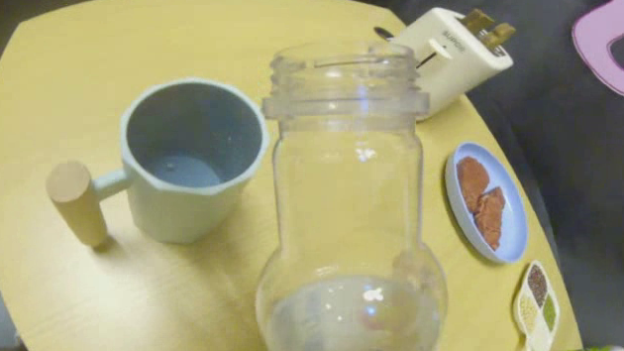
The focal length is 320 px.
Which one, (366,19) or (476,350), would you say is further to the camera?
(366,19)

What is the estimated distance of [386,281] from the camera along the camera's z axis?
0.260 ft

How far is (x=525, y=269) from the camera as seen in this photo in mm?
430

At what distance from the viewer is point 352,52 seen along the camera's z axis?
7.4 cm

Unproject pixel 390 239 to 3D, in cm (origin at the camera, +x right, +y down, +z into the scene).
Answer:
(2.1, 1.9, 8.1)

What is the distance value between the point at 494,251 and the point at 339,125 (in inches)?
16.24

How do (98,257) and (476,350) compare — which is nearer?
(98,257)

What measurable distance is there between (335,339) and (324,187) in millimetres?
46

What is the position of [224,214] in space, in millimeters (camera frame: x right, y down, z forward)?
(-60, 28, 215)

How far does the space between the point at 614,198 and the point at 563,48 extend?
0.433m

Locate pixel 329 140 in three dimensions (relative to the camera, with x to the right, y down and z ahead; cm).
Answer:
(0.4, -1.0, 7.7)

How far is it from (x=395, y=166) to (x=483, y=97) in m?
0.844

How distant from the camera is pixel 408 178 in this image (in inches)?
3.19

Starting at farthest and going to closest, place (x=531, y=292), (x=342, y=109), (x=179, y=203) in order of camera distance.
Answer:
(x=531, y=292), (x=179, y=203), (x=342, y=109)

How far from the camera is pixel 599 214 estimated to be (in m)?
0.539

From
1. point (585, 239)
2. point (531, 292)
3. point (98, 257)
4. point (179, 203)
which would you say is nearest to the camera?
point (179, 203)

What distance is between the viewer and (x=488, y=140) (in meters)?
0.574

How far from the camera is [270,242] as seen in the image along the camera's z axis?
26.8 cm

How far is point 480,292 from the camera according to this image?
355 mm

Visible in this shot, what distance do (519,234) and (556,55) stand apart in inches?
21.38

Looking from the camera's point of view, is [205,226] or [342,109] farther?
[205,226]

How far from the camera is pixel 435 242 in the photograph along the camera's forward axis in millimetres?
361

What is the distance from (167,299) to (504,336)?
424 millimetres
